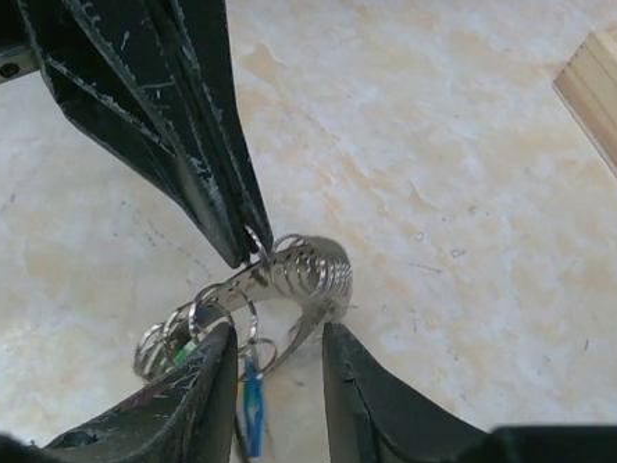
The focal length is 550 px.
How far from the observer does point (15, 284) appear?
26.9 cm

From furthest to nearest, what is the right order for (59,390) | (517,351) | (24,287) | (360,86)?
1. (360,86)
2. (517,351)
3. (24,287)
4. (59,390)

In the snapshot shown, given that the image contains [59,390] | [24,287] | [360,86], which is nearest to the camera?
[59,390]

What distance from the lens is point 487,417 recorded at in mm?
280

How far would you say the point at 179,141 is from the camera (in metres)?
0.137

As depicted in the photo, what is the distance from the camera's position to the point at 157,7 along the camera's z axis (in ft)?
0.438

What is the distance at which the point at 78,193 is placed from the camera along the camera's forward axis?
0.997 feet

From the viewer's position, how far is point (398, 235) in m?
0.332

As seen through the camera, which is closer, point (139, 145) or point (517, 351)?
point (139, 145)

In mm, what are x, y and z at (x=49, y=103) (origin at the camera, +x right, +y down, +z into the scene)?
(-159, -79, 334)

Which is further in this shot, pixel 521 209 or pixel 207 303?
pixel 521 209

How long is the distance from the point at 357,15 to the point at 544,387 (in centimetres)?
30.7

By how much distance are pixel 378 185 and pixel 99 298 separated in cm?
18.1

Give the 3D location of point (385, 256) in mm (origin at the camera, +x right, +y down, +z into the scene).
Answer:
(45, 15, 322)

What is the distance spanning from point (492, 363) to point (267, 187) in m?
0.165

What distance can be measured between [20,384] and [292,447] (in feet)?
0.426

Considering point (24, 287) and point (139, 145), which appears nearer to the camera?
point (139, 145)

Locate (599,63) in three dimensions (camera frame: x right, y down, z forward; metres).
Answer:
(0.208, -0.120, 0.397)

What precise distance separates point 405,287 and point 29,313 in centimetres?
20.0

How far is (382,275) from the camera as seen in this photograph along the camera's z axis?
31.5cm

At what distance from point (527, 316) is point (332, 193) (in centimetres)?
13.7

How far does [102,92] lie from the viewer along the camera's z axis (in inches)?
5.94

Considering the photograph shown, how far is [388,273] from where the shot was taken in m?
0.317
